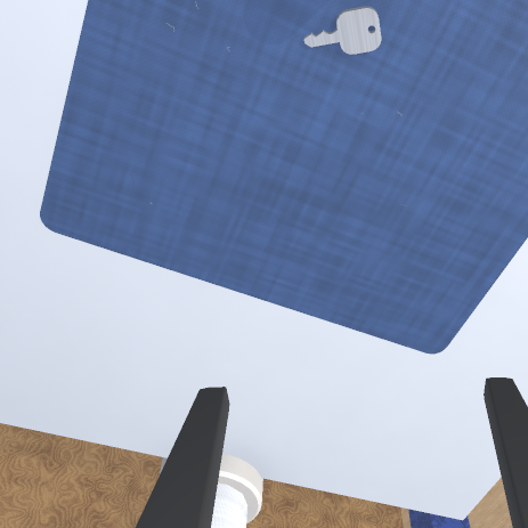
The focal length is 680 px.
how far forward along the tool axis is the key relative to the finger tips
Use centimeters.
Answer:
26.5cm
My fingers vs the surface at (175,294): how far apart, left to right in centimeters?
Answer:
left 11.9cm
Within 2cm, is the end effector aimed at the key?
Answer:
yes
Robot, how far forward along the tool axis is the surface at (175,294) from your fingertips in centimeters?
Answer:
26.3cm
